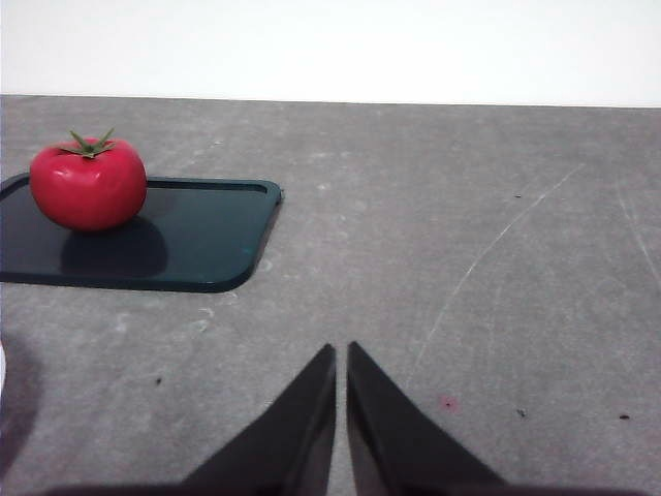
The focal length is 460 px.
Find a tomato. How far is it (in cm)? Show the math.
Pixel: (88, 181)
Edges: (85, 139), (90, 231)
Span in the image = √((90 − 85)² + (231 − 139)²) = 92 px
Real span ≈ 7.3 cm
Depth = focal length × real span / span in the image = 460 × 7.3 / 92 = 36.5 cm
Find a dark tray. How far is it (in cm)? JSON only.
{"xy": [196, 238], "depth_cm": 37.7}
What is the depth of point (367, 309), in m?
0.311
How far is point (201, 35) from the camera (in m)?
0.651
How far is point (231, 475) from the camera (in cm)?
6.8
